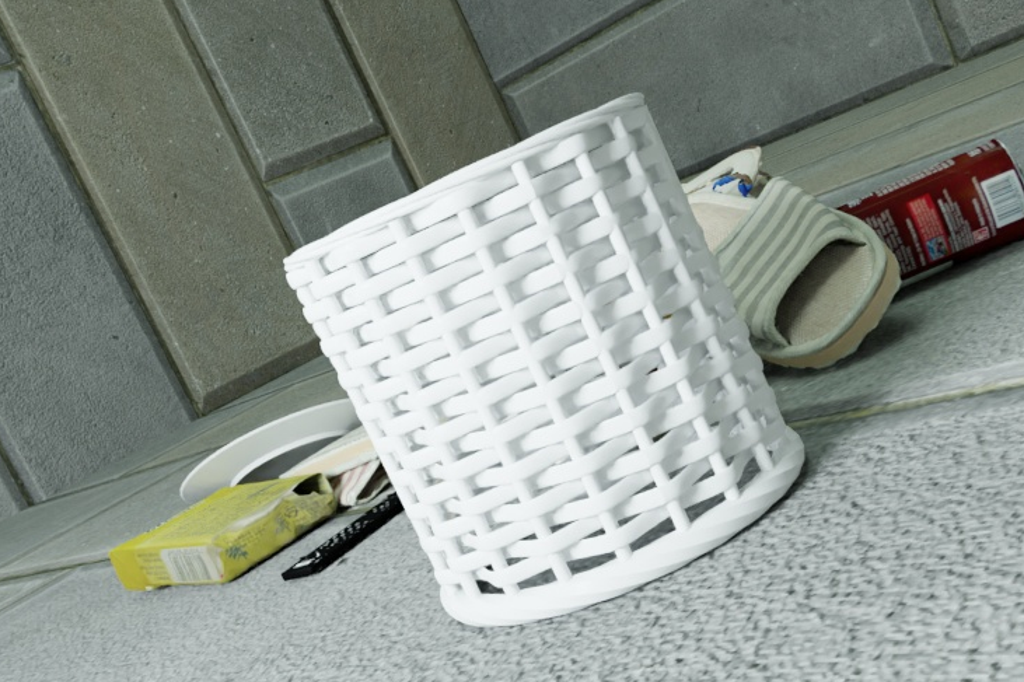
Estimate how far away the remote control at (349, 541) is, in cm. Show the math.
Opposite edges: (286, 579), (400, 497)
Physical size parallel to the image plane ≈ 9.8 cm
Size in pixels = √((400 - 286)² + (579 - 497)²) = 140 px
Focal length ≈ 1290 px
Depth = focal length · physical size / size in pixels = 1290 · 9.8 / 140 = 90.3 cm
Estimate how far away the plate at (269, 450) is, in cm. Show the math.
Opposite edges: (180, 496), (354, 409)
Physical size parallel to the image plane ≈ 17.6 cm
Size in pixels = √((354 - 180)² + (496 - 409)²) = 195 px
Depth = focal length · physical size / size in pixels = 1290 · 17.6 / 195 = 116.4 cm
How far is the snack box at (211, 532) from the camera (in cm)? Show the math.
Opposite edges: (126, 588), (327, 479)
Physical size parallel to the image plane ≈ 18.3 cm
Size in pixels = √((327 - 126)² + (588 - 479)²) = 229 px
Depth = focal length · physical size / size in pixels = 1290 · 18.3 / 229 = 103.1 cm
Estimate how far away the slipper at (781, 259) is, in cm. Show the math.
Opposite edges: (733, 173), (819, 368)
Physical size parallel to the image plane ≈ 14.1 cm
Size in pixels = √((819 - 733)² + (368 - 173)²) = 213 px
Depth = focal length · physical size / size in pixels = 1290 · 14.1 / 213 = 85.4 cm
